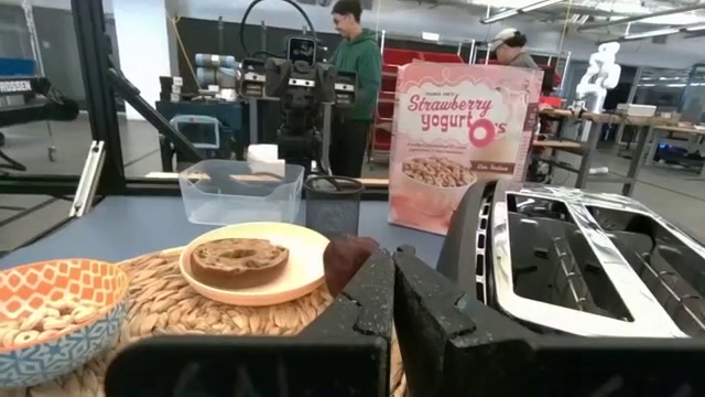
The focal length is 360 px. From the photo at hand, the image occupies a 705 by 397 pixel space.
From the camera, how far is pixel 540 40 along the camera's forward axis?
4.930 meters

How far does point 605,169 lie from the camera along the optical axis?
11.143 feet

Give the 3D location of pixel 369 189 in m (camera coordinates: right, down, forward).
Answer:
(0.036, -0.027, 0.788)

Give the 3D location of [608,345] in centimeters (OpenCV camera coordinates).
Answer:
(2.5, 1.4, 3.4)

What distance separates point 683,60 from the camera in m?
4.484

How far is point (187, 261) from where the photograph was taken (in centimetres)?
40.6

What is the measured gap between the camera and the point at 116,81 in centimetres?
62.5

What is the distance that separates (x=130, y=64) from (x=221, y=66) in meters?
2.493

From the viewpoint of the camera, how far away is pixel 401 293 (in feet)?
0.282

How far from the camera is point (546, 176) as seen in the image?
4.116 meters

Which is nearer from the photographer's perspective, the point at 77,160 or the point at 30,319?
the point at 30,319

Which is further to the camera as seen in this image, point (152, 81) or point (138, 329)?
point (152, 81)

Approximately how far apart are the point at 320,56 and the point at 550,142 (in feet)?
10.503

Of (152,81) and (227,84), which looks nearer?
(227,84)

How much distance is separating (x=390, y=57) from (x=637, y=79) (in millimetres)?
3348

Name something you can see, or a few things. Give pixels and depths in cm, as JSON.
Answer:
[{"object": "cream plate", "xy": [300, 275], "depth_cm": 41.8}, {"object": "bagel", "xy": [235, 259], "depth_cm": 40.8}]

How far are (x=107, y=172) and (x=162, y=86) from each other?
7.709ft

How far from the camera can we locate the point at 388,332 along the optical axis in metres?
0.061
